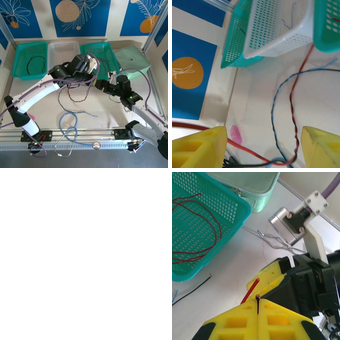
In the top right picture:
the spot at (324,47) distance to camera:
0.189m.
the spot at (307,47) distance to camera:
0.358m.
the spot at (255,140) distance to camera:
0.465m.
